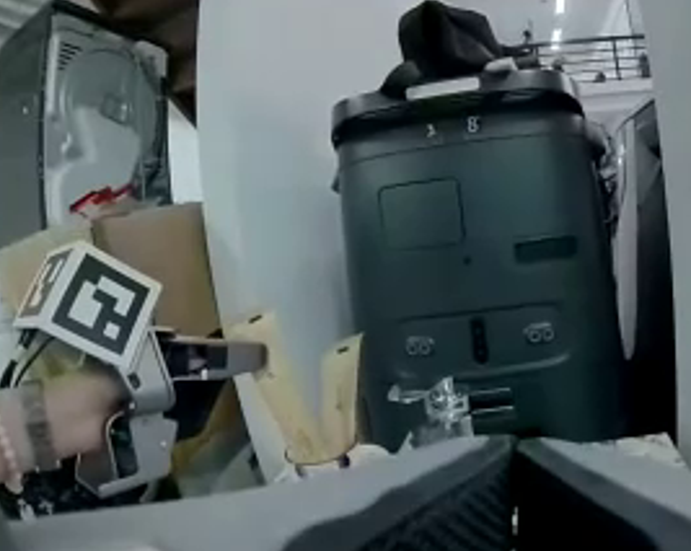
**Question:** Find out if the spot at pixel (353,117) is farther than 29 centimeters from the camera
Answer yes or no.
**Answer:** Yes

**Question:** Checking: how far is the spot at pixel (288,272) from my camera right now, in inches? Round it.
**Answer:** Around 36 inches

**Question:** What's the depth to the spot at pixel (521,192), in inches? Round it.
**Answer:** Around 25 inches

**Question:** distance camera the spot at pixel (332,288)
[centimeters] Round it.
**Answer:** Around 109 centimeters

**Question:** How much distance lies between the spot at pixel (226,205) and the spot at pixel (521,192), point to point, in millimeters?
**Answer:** Around 563 millimeters

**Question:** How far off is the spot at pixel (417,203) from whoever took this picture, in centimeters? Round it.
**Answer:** Around 71 centimeters

